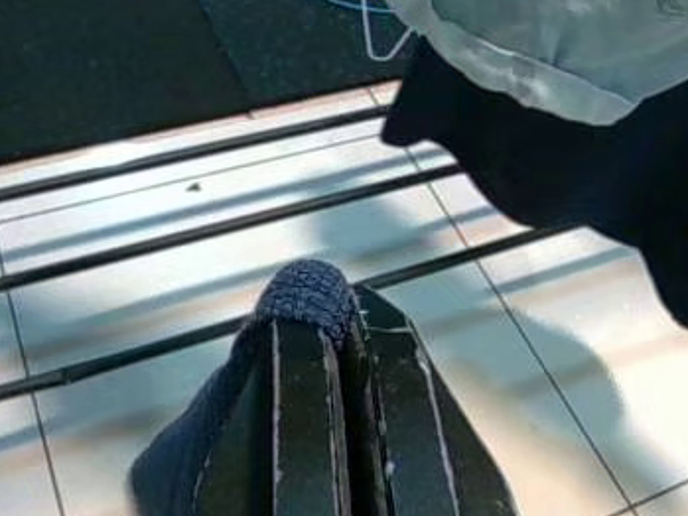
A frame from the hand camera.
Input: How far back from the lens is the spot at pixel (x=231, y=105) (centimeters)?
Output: The camera sees the spot at pixel (x=231, y=105) at a depth of 108.6 cm.
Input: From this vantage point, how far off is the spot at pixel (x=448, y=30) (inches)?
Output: In camera coordinates, the spot at pixel (x=448, y=30) has a depth of 16.4 in.
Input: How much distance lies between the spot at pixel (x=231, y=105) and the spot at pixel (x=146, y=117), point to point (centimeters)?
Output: A straight line from the spot at pixel (x=231, y=105) to the spot at pixel (x=146, y=117) would be 11.8 cm long.
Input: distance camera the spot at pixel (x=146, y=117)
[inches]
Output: The estimated depth of the spot at pixel (x=146, y=117) from the camera is 41.1 in.
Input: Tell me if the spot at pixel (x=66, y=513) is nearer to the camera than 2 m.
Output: Yes
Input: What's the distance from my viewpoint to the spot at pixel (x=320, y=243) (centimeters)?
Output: From the viewpoint of this photo, the spot at pixel (x=320, y=243) is 100.1 cm away.
